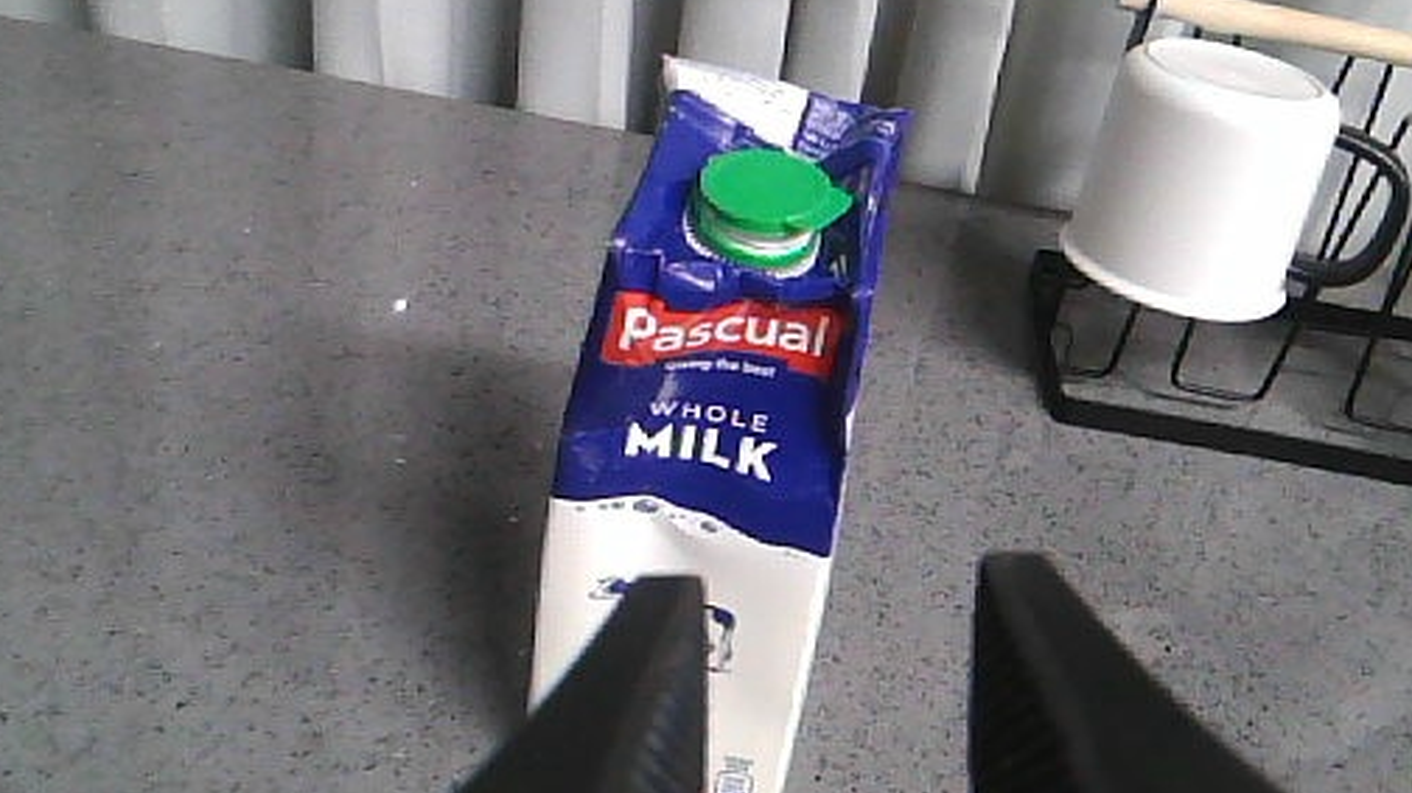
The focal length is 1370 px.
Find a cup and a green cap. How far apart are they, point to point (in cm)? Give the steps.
Cup: pixel (1217, 141), depth: about 51.3 cm
Green cap: pixel (760, 211), depth: about 30.6 cm
Difference across the image: about 15.8 cm
Depth difference = 51.3 - 30.6 = 20.7 cm
Distance = sqrt(difference across the image^2 + depth difference^2) = sqrt(15.8^2 + 20.7^2) = 26.0 cm
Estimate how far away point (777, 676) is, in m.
0.367
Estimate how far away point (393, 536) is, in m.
0.467
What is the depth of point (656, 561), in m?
0.353
